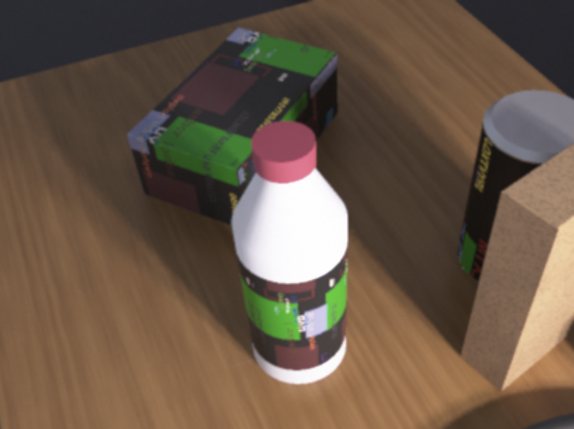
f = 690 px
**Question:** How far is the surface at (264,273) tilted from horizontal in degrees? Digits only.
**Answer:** 90

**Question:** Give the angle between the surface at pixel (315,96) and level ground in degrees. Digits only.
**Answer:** 90

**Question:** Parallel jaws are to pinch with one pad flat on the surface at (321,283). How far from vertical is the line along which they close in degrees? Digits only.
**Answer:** 90

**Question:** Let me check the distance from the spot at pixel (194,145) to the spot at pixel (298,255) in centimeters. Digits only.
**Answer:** 18.4

